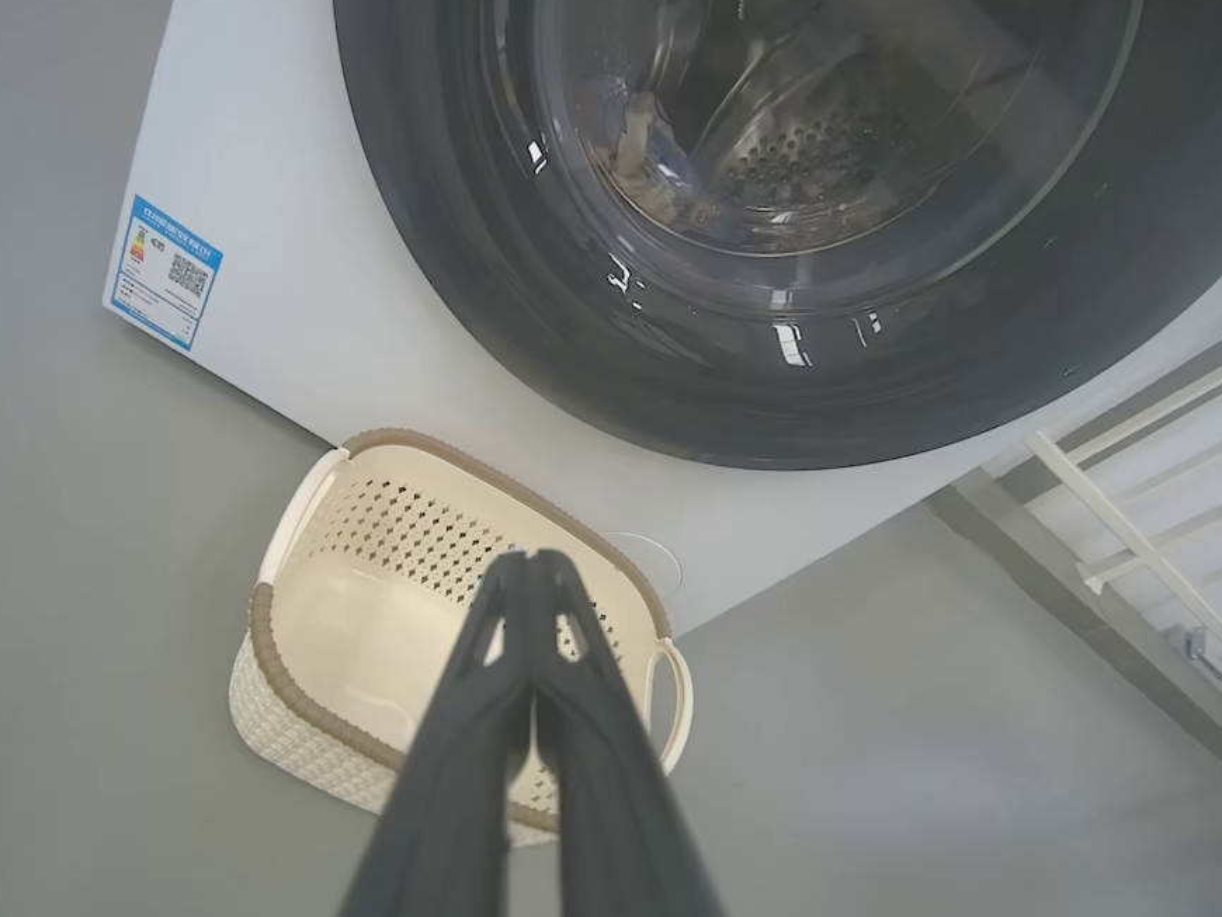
Before I do anything, I need to know how wide the blue label sticker seen at x=167, y=264 is. Use cm. No need to be exact.
Answer: 7
I'd like to know the distance between the blue label sticker seen at x=167, y=264 and the cream basket seen at x=405, y=514. Use cm. No need to be exact.
Answer: 24
What is the depth value of the cream basket seen at x=405, y=514, in cm? No need to be exact.
Answer: 50
